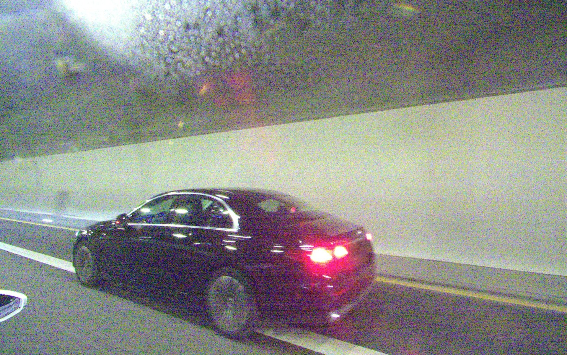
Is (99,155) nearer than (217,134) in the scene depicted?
No

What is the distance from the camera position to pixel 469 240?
5449 millimetres

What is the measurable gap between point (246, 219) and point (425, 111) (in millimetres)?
4567

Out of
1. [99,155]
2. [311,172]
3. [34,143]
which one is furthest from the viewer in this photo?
[34,143]

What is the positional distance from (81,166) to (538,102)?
1639cm

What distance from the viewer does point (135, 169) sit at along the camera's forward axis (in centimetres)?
1140

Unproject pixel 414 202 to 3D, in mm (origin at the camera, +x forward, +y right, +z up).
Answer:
(6067, 2734, -385)

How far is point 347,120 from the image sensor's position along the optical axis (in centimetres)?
665

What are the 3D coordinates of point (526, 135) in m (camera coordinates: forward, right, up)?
(5.10, 4.27, 0.80)

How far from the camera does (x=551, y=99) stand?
484 cm

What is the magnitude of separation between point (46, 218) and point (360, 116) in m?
14.0

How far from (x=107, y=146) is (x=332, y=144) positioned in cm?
994

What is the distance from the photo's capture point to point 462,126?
5.55m

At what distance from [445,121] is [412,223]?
6.79 feet

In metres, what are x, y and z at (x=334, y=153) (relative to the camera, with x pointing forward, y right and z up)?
(6.98, 1.21, 0.67)

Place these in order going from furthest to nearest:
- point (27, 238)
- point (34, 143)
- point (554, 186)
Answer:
point (34, 143)
point (27, 238)
point (554, 186)

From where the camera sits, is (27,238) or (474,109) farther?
(27,238)

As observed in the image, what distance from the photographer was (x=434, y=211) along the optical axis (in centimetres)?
586

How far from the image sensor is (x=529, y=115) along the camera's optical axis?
5.04m

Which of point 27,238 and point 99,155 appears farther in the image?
point 99,155

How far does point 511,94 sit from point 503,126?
1.77 ft

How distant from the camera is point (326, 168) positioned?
7.14m

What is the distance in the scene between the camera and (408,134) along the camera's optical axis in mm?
6060
